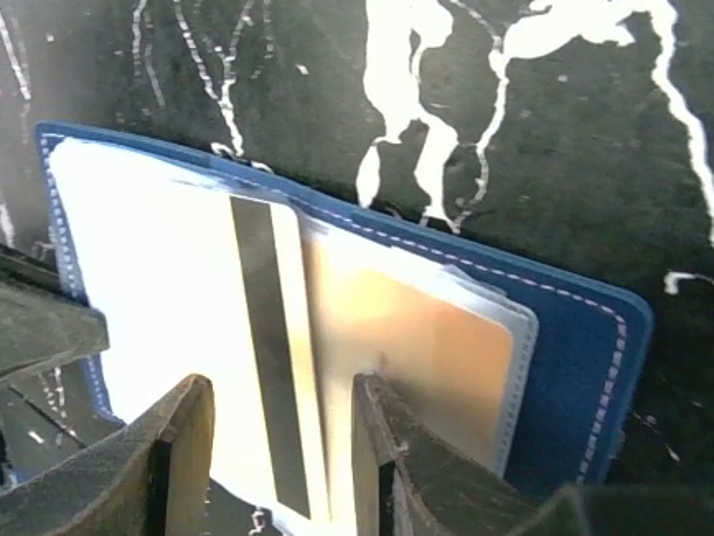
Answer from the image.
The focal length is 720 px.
Measured from the camera, the holder at pixel (x=589, y=365) is 0.126 m away.
Along the camera's viewing axis, the surface at (x=711, y=175) is 0.105 m out.
The surface at (x=599, y=312) is at a depth of 0.122 m.
The holder at pixel (x=589, y=365) and the surface at (x=711, y=175) are 0.038 m apart.
Of the two, the surface at (x=286, y=427) and the surface at (x=79, y=432), the one nearest the camera is the surface at (x=286, y=427).
Between the surface at (x=198, y=10) and the surface at (x=373, y=413), the greater distance from the camera belongs to the surface at (x=198, y=10).
Seen from the camera, the surface at (x=592, y=122) lies at a depth of 0.113 m.
